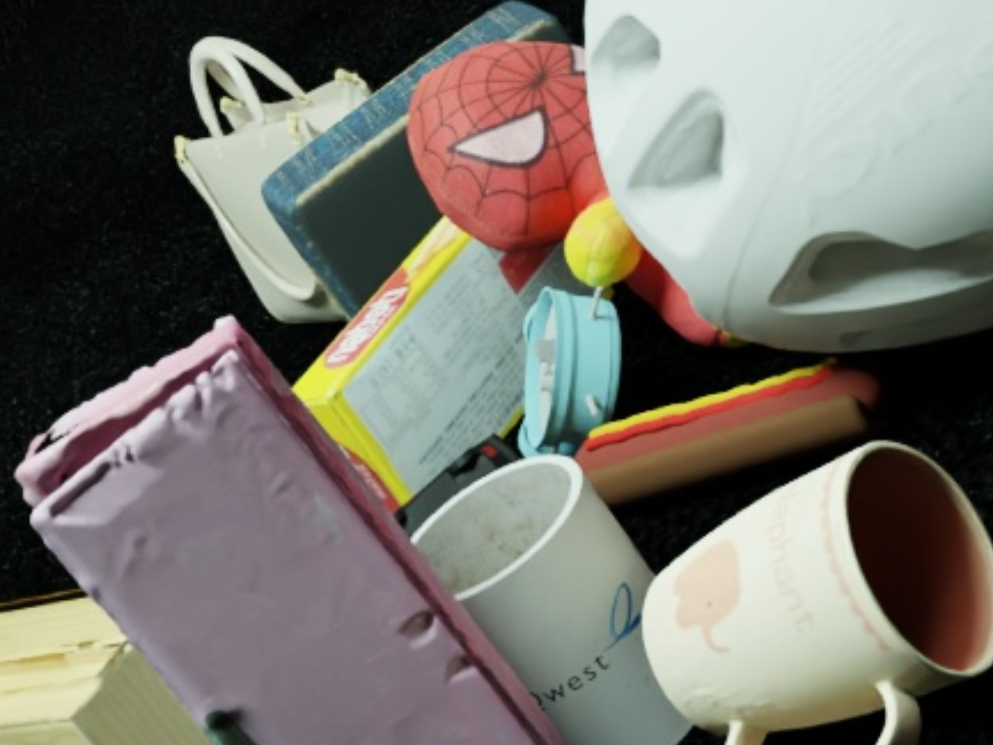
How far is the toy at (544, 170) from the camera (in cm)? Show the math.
Edge pixels: (528, 41), (688, 341)
Actual size ≈ 16.4 cm
Size in pixels = √((688 − 528)² + (341 − 41)²) = 340 px
Focal length ≈ 2100 px
Depth = focal length × actual size / size in pixels = 2100 × 16.4 / 340 = 101.3 cm
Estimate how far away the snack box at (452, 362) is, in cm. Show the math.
Edge pixels: (553, 251), (363, 465)
Actual size ≈ 14.7 cm
Size in pixels = √((553 − 363)² + (465 − 251)²) = 286 px
Depth = focal length × actual size / size in pixels = 2100 × 14.7 / 286 = 107.9 cm
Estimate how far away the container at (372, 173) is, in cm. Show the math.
Edge pixels: (535, 5), (305, 260)
Actual size ≈ 19.2 cm
Size in pixels = √((535 − 305)² + (260 − 5)²) = 343 px
Depth = focal length × actual size / size in pixels = 2100 × 19.2 / 343 = 117.6 cm
